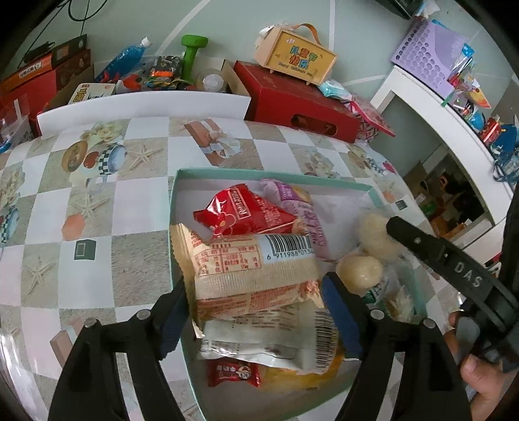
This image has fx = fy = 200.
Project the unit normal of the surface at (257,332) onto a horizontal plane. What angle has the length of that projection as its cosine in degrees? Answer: 54
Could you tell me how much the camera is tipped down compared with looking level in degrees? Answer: 51
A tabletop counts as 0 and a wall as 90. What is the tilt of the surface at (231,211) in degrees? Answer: 27
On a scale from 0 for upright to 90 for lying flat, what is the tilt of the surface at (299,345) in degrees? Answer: 84
